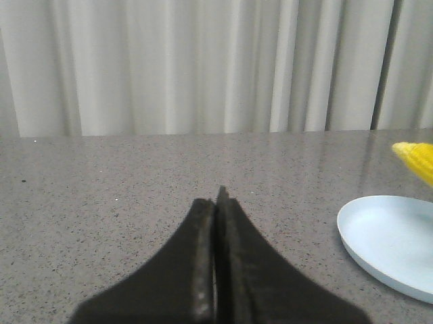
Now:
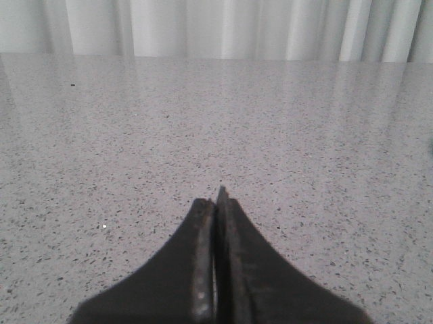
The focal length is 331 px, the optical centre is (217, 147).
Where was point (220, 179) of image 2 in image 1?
hidden
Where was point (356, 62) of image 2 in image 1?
[283, 134]
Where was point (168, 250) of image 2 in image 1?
on the gripper
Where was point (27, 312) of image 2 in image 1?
out of view
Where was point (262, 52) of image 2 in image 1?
[203, 127]
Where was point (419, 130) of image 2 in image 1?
[327, 216]
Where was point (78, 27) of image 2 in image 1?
[25, 112]
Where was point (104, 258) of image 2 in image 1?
out of view
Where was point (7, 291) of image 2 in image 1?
out of view
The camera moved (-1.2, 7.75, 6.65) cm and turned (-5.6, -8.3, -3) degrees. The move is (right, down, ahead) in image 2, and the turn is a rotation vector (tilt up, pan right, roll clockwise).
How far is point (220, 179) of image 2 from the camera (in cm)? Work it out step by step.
Match in image 1: hidden, so can't triangulate
Depth ≈ 27.2 cm
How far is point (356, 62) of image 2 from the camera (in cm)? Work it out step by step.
Match in image 1: (283, 134)
Lens distortion: small
Without the rotation = (283, 134) rotated by (5.6, 8.3, 3) degrees = (337, 105)
Parallax in y = 105 − 62 = 43 px
Pixels from centre = 105 − 147 = -42 px
Depth = (focal length × move down − pixels from centre × move ahead) / parallax = (331 × 7.75 − (-42) × 6.65) / 43 = (2565.25 − (-279.3)) / 43 = 2844.55 / 43 = 66.2 cm
